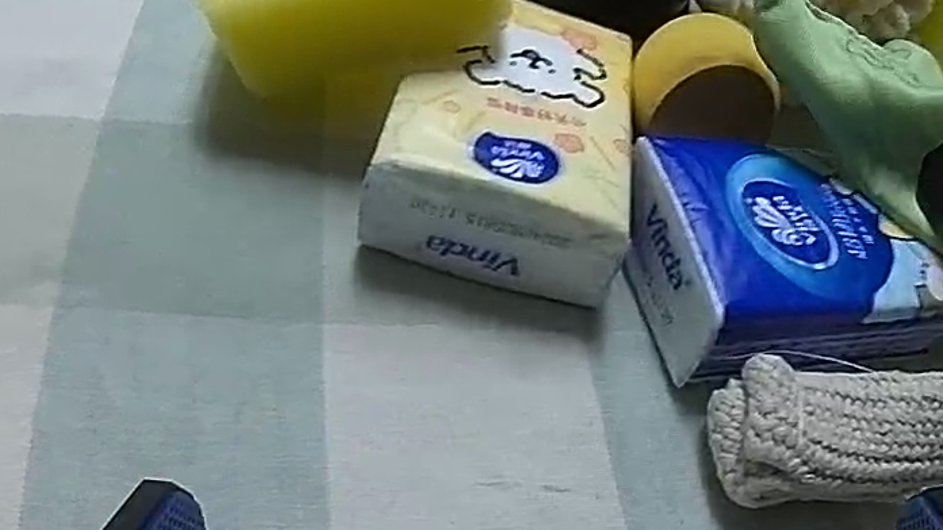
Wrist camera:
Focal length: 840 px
> If the photo were a map with north at the top, would the yellow tissue pack near <510, 154> be north of the blue tissue pack near <788, 250>?
yes
> To drag a selection box from the center of the yellow tissue pack near <510, 154> to the center of the blue tissue pack near <788, 250> in top-origin pixel coordinates, would the y displacement be negative or positive?
positive
> If a crop box centered on the blue tissue pack near <788, 250> were slid until it was centered on the yellow tissue pack near <510, 154>, would it slide right or left?
left
> With only rightward moves allowed in the camera's view, which of the blue tissue pack near <788, 250> or the yellow tissue pack near <510, 154> should be moved to close the gap between them?
the yellow tissue pack
> If a pan meant to centre the rolled white knit cloth near <836, 426> went the right way but far too far, which edge of the view would the rolled white knit cloth near <836, 426> drift toward, left or right?
left
